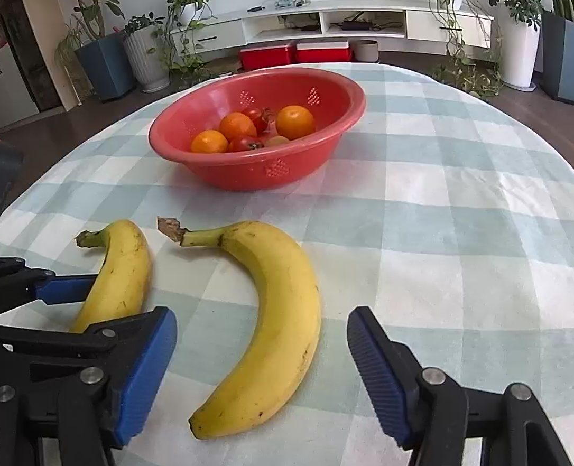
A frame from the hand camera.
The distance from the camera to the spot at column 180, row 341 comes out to 17.5 cm.
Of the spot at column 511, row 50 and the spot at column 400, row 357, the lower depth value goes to the spot at column 400, row 357.
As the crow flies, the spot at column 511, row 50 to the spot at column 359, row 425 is 209.5 cm.
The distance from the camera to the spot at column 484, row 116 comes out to 31.9 cm.
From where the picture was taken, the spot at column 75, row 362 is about 10.5 cm away.
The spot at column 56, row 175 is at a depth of 35.6 cm.
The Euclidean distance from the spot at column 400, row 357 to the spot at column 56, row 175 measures 45.3 cm.
